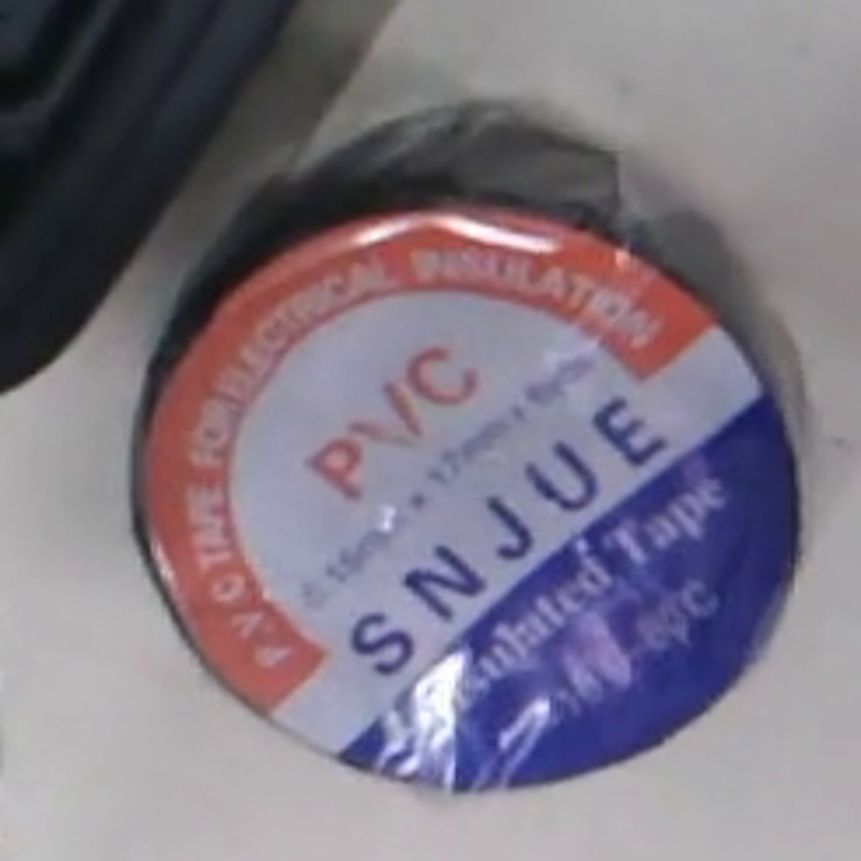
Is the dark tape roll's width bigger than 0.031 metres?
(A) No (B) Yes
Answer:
B
